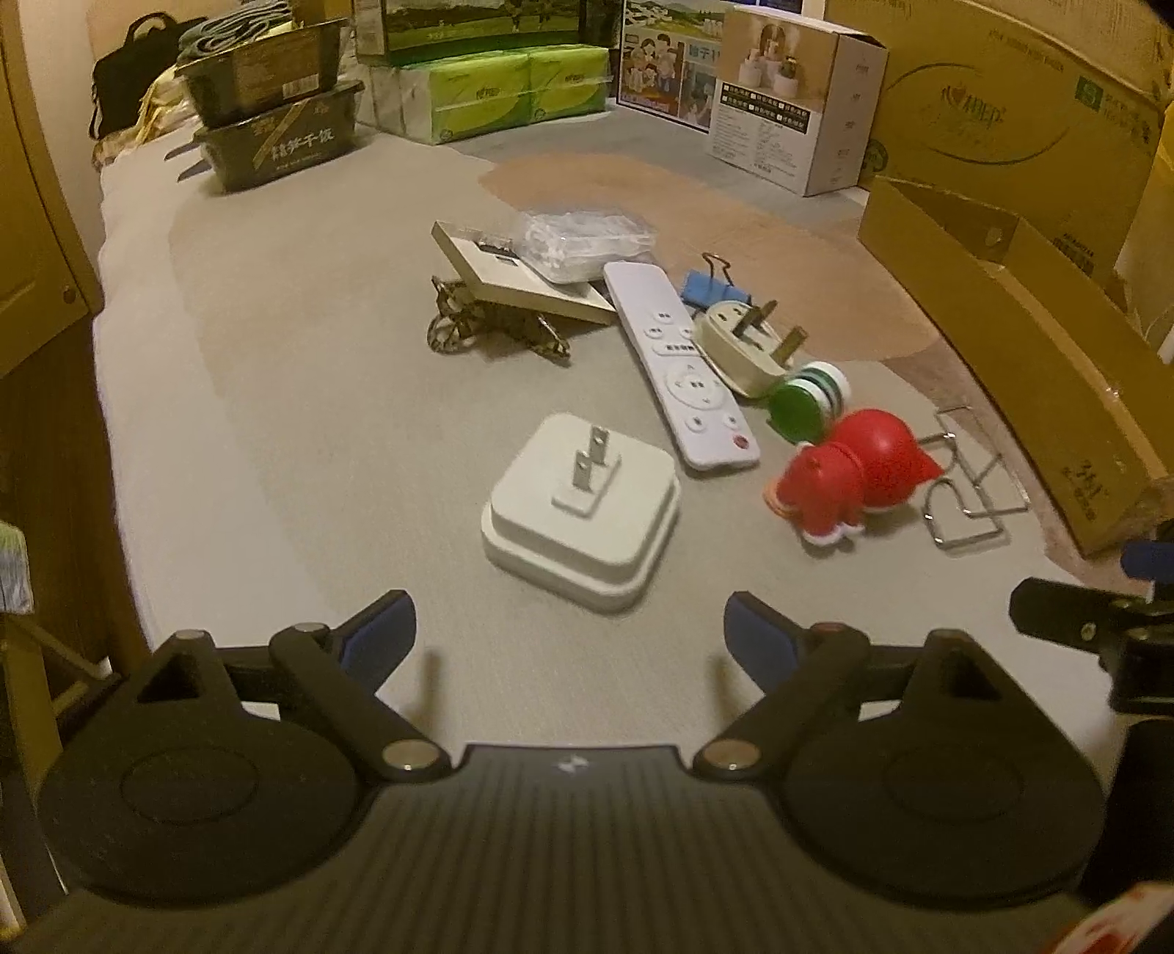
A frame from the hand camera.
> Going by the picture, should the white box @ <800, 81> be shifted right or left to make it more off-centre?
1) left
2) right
2
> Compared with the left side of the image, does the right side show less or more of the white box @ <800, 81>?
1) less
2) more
2
